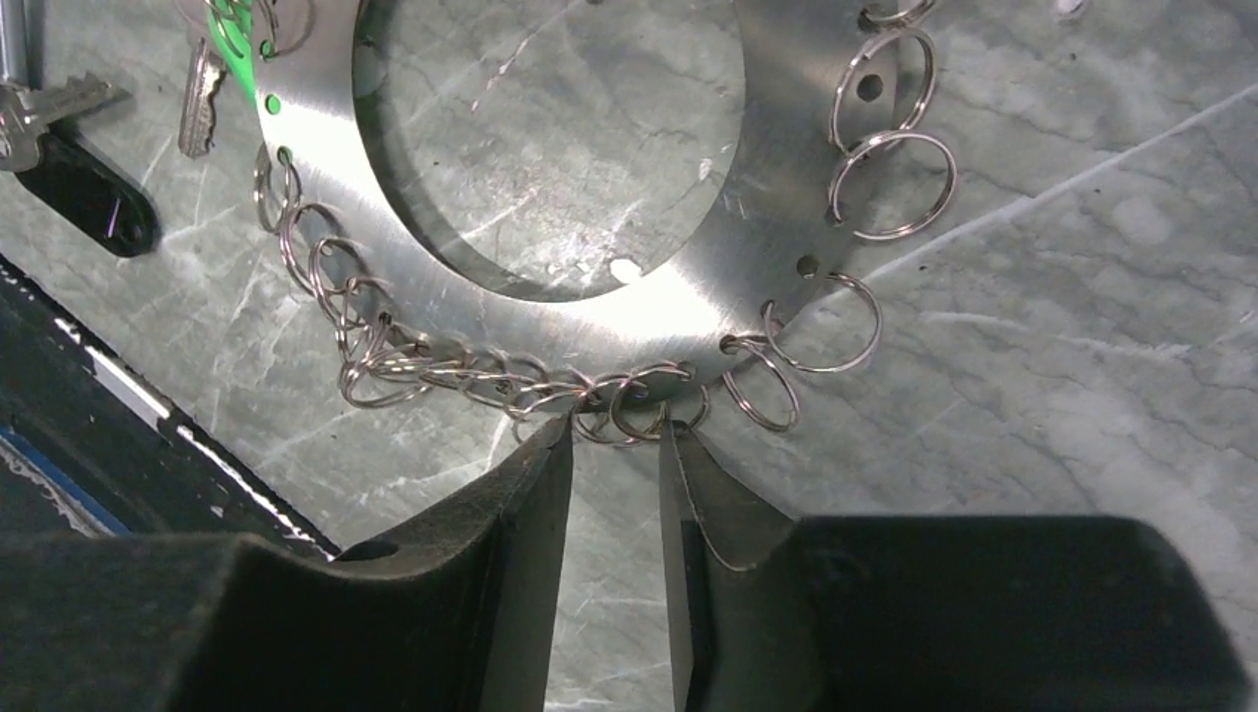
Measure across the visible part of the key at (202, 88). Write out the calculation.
Real size: about 2.8 cm
Edges: (188, 155), (211, 50)
Apparent size = sqrt((211 - 188)^2 + (155 - 50)^2) = 107 px
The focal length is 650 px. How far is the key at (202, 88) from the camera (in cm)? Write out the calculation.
Depth = focal length * real size / apparent size = 650 * 2.8 / 107 = 17.0 cm
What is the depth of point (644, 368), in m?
0.150
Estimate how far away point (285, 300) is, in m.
0.177
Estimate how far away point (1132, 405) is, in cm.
12.5
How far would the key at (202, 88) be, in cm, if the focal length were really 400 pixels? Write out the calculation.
Depth = focal length * real size / apparent size = 400 * 2.8 / 107 = 10.5 cm
